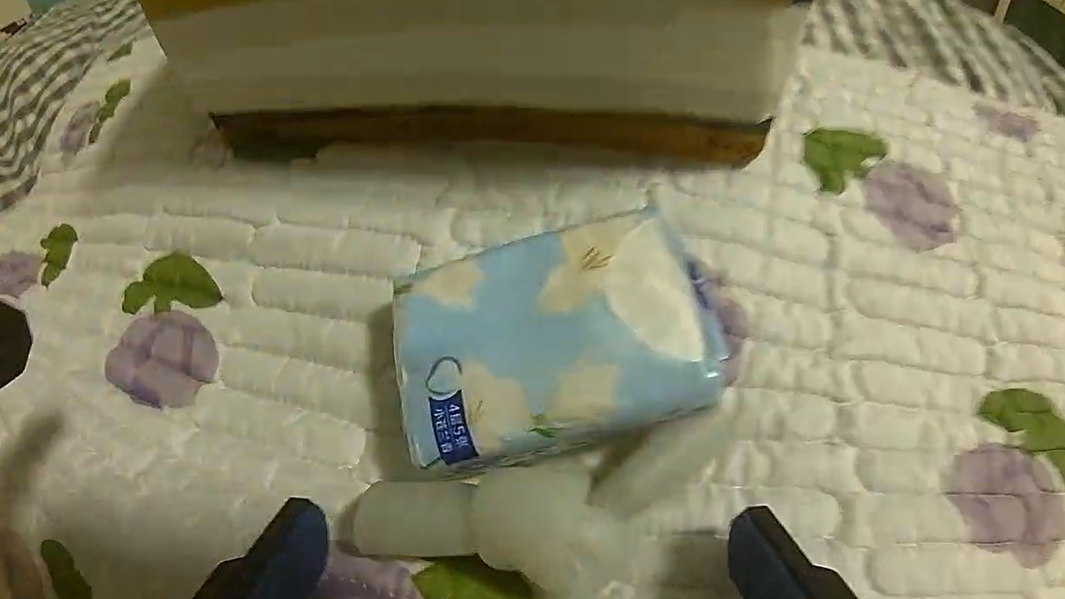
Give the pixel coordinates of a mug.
no mug visible
